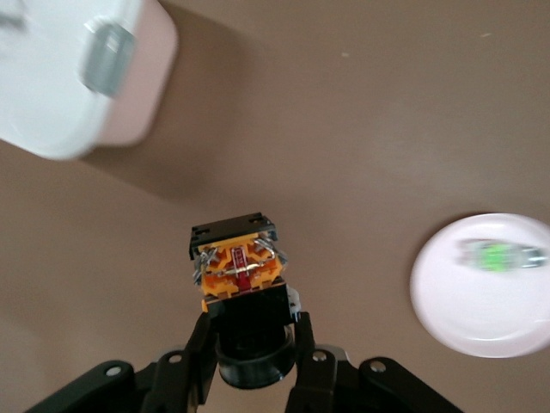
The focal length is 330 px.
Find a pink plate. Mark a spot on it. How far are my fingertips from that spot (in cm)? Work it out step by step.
Where the fingertips would meet: at (255, 329), depth ≈ 16.4 cm
Pink plate: at (464, 319), depth ≈ 43.3 cm
Forward = object depth − fingertip depth = 43.3 − 16.4 = 26.9 cm
Right of the fingertips ≈ 25.7 cm
Down from the fingertips ≈ 8.7 cm
Distance = √(forward² + right² + down²) = √(26.9² + 25.7² + 8.7²) = 38.2 cm
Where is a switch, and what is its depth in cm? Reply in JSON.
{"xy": [238, 262], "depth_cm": 13.2}
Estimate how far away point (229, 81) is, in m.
0.460
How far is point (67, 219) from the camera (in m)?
0.524
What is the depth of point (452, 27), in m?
0.406
